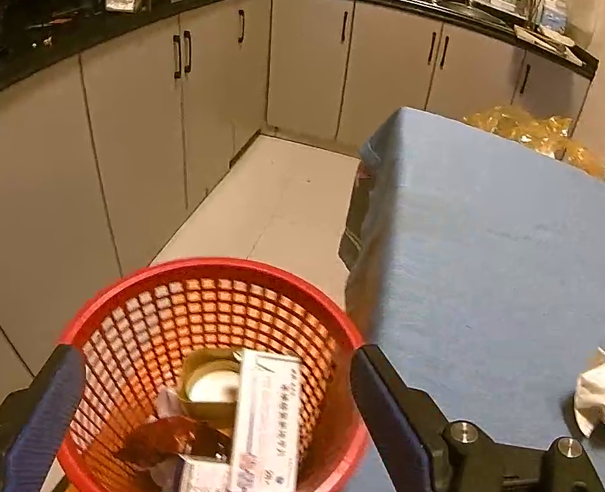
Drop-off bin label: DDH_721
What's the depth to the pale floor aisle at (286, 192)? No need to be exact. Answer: 1610 mm.
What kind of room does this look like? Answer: A kitchen.
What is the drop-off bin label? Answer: DDH_721
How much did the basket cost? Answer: Can't tell from the photo.
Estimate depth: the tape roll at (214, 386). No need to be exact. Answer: 317 mm.
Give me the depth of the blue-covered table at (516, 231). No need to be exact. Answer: 407 mm.
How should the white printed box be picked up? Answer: Grip its sides gently, without crushing it.
